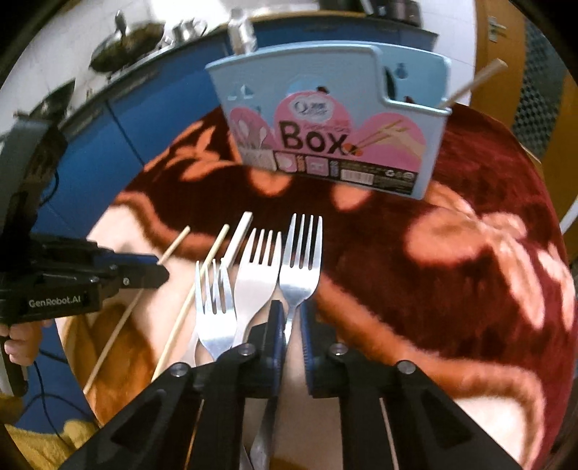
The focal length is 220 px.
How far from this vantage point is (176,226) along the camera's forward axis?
0.594 feet

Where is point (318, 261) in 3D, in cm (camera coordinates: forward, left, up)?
(13.4, -1.7, -0.6)

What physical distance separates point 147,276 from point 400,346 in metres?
0.170

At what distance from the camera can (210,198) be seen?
0.620 feet

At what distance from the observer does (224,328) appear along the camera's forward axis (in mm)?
120

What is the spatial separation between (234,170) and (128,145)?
57.1 centimetres

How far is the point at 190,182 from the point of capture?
0.697 ft

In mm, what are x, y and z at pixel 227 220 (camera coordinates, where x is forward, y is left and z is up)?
(170, 49, 24)

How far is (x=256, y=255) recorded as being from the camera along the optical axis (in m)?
0.144

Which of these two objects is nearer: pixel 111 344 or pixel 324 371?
pixel 324 371

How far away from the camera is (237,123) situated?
168 mm

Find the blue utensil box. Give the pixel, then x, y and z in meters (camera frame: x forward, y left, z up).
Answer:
(325, 119), at (0.132, -0.025, 0.090)

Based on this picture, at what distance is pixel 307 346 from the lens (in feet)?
0.282

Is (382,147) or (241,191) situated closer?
(382,147)

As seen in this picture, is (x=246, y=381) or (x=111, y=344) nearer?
(x=246, y=381)

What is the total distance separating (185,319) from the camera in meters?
0.130

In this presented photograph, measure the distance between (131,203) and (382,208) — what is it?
11.18 inches

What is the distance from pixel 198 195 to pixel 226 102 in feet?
0.300

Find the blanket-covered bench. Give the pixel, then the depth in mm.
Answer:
(452,289), 108 mm
